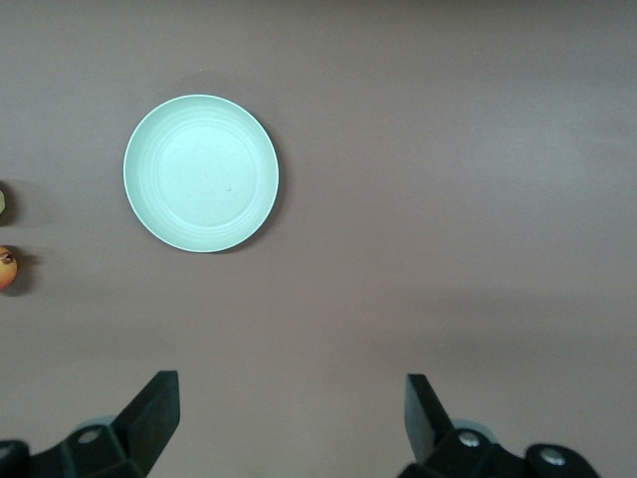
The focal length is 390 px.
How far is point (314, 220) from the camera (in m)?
0.586
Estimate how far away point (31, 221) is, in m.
0.594
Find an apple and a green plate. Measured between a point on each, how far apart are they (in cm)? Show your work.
Apple: at (6, 270), depth ≈ 56.1 cm
Green plate: at (201, 172), depth ≈ 57.6 cm
Gap in the image plane ≈ 31.9 cm
Depth gap = 57.6 - 56.1 = 1.5 cm
Straight-line distance = sqrt(gap in the image plane^2 + depth gap^2) = sqrt(31.9^2 + 1.5^2) = 31.9 cm
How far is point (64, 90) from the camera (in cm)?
56.9
